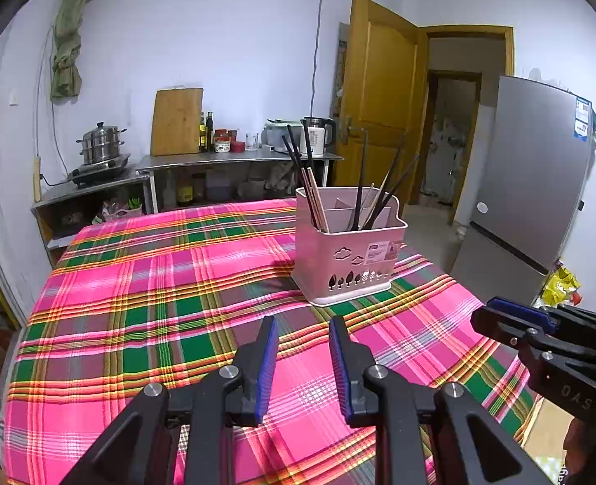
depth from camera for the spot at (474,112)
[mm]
2163 millimetres

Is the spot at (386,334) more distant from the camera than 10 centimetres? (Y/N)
Y

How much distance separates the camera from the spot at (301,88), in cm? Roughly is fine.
164 centimetres

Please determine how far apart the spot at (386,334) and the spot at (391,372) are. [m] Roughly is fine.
0.26 metres

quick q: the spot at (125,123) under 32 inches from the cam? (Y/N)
N

